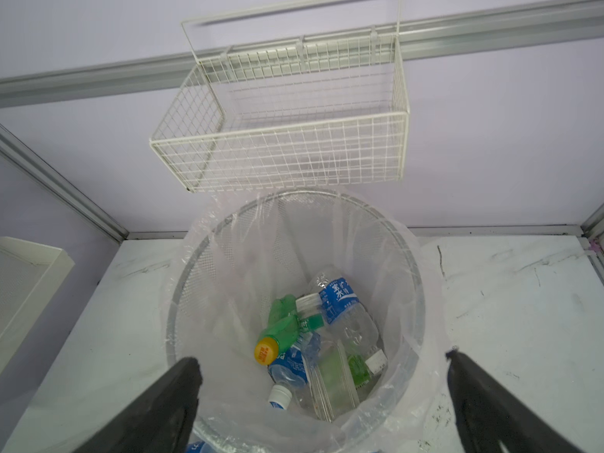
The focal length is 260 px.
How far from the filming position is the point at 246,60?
348 mm

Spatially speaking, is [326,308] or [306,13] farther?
[326,308]

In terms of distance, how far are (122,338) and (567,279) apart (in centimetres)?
92.4

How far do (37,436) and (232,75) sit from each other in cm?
71.0

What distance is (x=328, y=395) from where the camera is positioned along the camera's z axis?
0.38m

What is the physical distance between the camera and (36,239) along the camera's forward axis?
62.1 centimetres

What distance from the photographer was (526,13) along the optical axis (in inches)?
10.62

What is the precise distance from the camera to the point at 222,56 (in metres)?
0.34

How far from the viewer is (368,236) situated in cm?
32.9

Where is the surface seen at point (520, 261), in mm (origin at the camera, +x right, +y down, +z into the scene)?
(449, 68, 501)

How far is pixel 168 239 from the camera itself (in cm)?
73.7

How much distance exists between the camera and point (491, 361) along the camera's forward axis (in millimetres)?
425

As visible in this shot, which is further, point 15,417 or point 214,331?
point 15,417

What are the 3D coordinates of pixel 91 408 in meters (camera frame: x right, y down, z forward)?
(-0.400, 0.327, 0.535)

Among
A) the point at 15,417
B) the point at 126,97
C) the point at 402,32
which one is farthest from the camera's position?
the point at 15,417

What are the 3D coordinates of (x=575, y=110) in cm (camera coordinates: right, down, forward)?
(40.6, -16.1, 35.1)

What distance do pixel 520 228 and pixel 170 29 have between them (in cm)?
73.8

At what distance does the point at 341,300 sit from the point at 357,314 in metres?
0.04

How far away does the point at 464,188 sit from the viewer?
0.50m

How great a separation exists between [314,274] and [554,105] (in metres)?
0.45

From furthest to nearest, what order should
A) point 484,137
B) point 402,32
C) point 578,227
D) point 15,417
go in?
point 15,417
point 578,227
point 484,137
point 402,32

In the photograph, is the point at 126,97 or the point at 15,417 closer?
the point at 126,97

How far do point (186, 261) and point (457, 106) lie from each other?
1.410 feet
